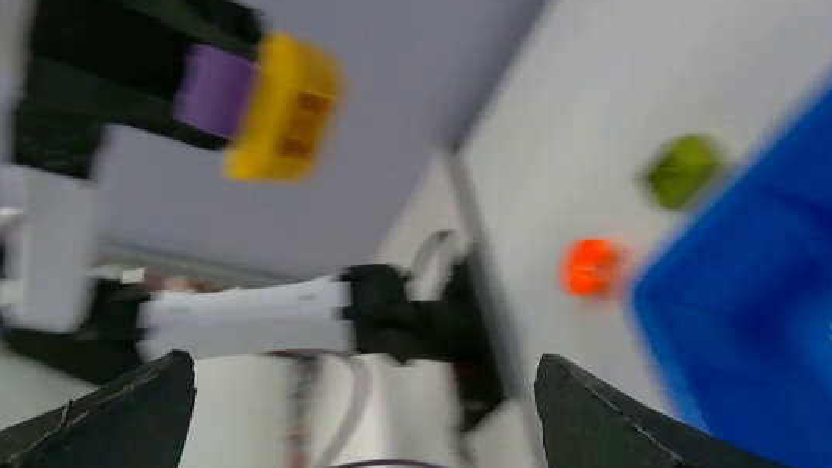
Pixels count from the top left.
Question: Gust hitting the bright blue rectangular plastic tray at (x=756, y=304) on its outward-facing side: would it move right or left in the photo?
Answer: left

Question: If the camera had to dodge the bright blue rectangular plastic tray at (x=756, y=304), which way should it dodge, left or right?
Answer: left

